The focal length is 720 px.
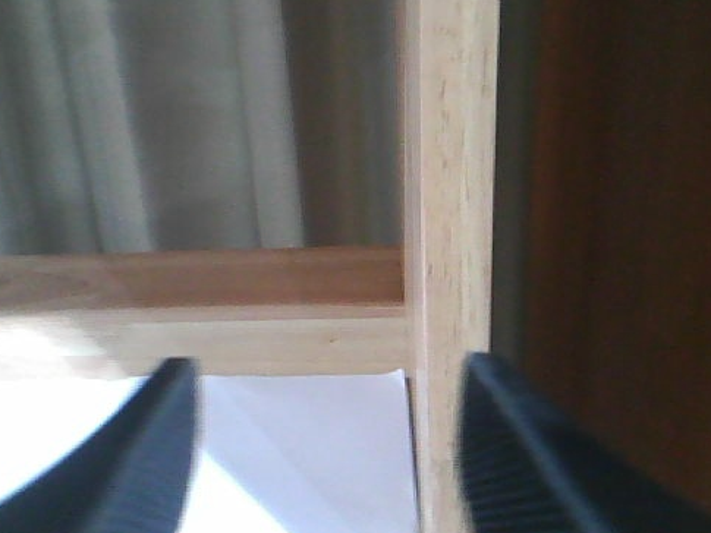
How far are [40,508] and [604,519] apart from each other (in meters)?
0.056

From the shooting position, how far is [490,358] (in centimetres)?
11.8

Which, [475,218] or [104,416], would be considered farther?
[104,416]

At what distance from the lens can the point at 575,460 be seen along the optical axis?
0.087m

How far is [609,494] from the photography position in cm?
8.0

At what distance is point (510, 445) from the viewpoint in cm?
9.6

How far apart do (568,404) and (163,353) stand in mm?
319

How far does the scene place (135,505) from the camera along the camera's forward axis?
85 mm

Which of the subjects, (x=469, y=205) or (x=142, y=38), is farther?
(x=142, y=38)

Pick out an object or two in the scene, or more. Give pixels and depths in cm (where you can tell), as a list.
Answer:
- post (456,119): 16.7 cm
- paper (286,483)

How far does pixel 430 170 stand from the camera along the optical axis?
6.75 inches

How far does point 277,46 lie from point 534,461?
516 mm

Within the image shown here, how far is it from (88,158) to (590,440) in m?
0.590

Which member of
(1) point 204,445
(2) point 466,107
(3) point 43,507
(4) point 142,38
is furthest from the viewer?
(4) point 142,38

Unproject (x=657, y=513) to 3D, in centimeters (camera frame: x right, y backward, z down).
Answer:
(3.0, -7.6, 2.5)

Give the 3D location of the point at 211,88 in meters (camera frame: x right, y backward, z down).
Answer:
(-0.116, -0.577, -0.144)

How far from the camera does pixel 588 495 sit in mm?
80

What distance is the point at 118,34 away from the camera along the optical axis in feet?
1.808
